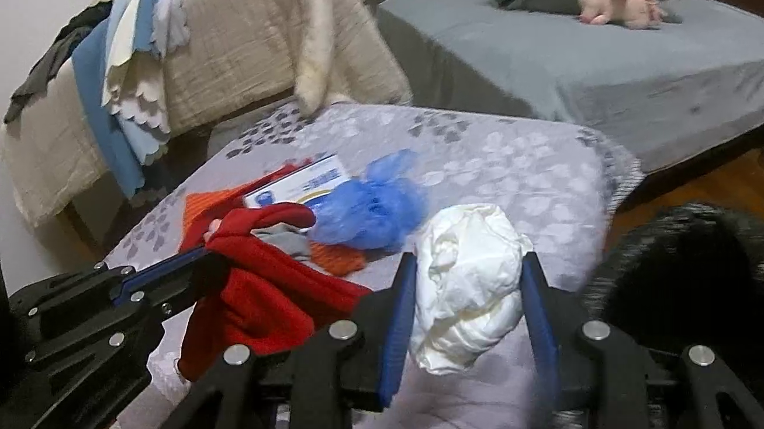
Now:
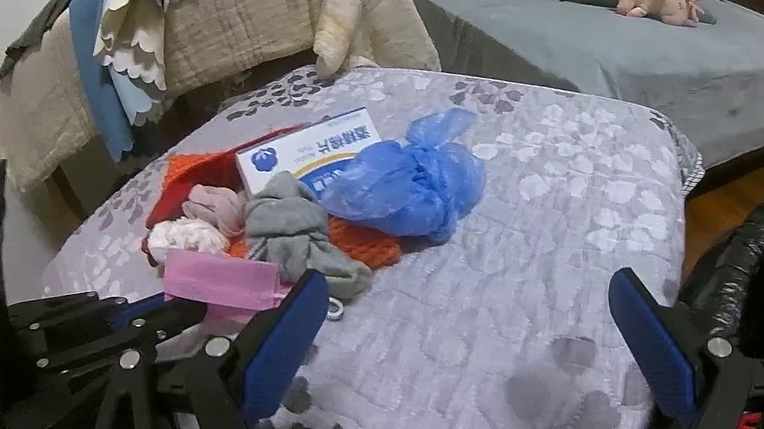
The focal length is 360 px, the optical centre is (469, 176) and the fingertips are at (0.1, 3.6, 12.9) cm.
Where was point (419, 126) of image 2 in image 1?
[376, 165]
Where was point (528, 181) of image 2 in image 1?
[464, 201]
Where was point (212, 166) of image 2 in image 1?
[225, 204]
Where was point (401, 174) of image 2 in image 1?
[361, 207]
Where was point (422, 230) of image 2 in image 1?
[378, 245]
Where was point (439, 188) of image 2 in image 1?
[390, 214]
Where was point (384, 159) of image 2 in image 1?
[349, 196]
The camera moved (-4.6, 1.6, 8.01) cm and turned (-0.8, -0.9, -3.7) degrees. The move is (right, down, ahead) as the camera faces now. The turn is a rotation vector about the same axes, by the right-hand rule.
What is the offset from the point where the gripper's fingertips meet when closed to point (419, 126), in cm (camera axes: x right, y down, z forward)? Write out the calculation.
Match in image 1: (376, 165)
Lens distortion: too large to triangulate
Estimated depth ≈ 24.7 cm
Right of the camera = (x − centre x) × depth ÷ focal length = (419 − 469) × 24.7 ÷ 360 = -3.4 cm
Down from the camera = (y − centre y) × depth ÷ focal length = (126 − 176) × 24.7 ÷ 360 = -3.4 cm
Offset = (right, down, depth) − fingertips = (-3.4, -3.4, 24.7) − (0.1, 3.6, 12.9) = (-3.5, -7.0, 11.8) cm
Is that point where the fingertips would close? no
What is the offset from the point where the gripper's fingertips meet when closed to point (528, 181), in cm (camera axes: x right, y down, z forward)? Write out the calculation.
Match in image 1: (464, 201)
Lens distortion: small
With the camera's turn undone = (464, 201) rotated by (0.8, 0.9, 3.7) degrees = (468, 196)
Disparity in x = 468 − 528 = -60 px
Pixels from centre = 468 − 469 = -1 px
Depth = (focal length × move right − pixels from centre × move ahead) ÷ disparity = (360 × (-4.6) − (-1) × 8.01) ÷ (-60) = (-1656 − (-8.01)) ÷ (-60) = -1647.99 ÷ (-60) = 27.5 cm
Right of the camera = (x − centre x) × depth ÷ focal length = (528 − 469) × 27.5 ÷ 360 = 4.5 cm
Down from the camera = (y − centre y) × depth ÷ focal length = (181 − 176) × 27.5 ÷ 360 = 0.4 cm
Offset = (right, down, depth) − fingertips = (4.5, 0.4, 27.5) − (0.1, 3.6, 12.9) = (4.4, -3.2, 14.6) cm
Is that point where the fingertips would close? no
